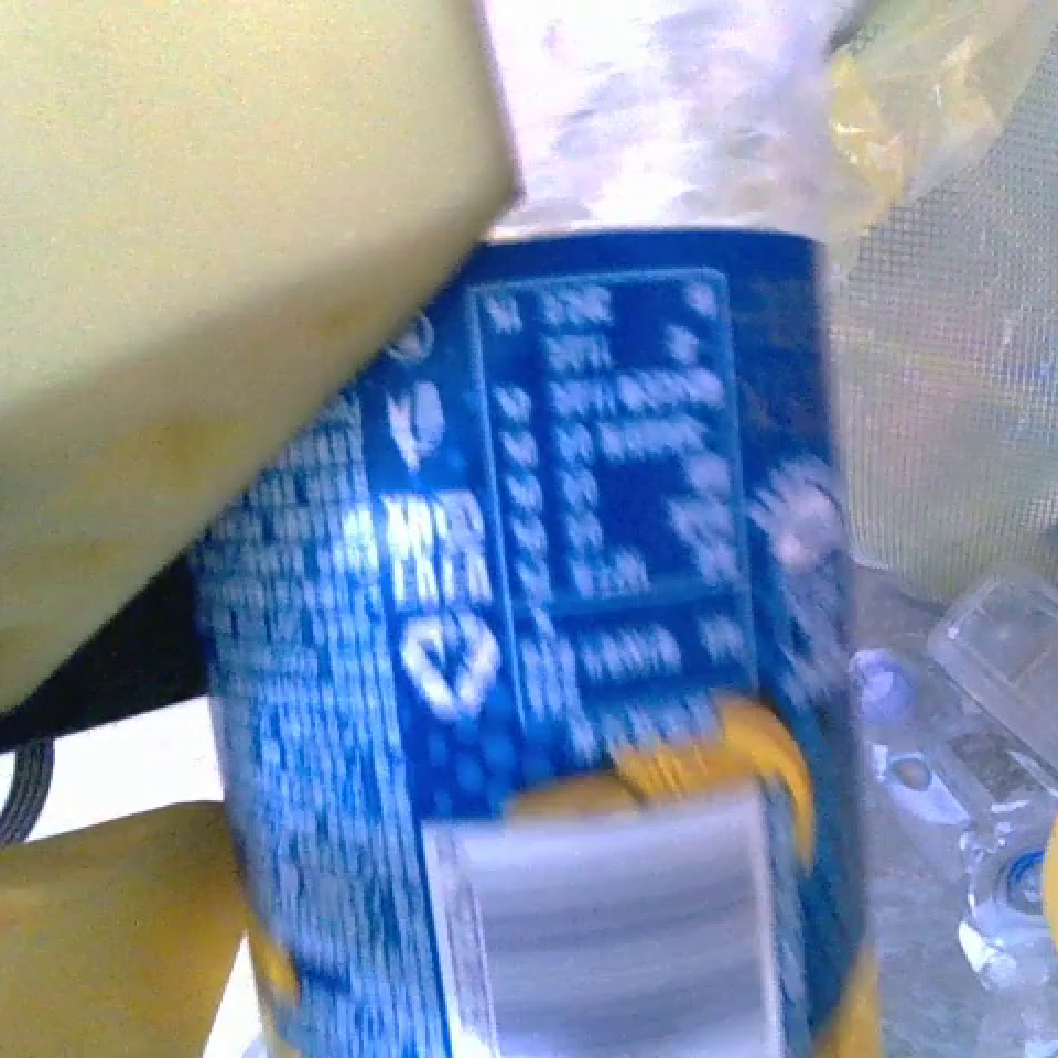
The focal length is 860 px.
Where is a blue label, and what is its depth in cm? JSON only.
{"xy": [556, 527], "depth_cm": 5.6}
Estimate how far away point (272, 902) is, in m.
0.068
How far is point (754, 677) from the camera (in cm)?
6.2
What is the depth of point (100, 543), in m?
0.056
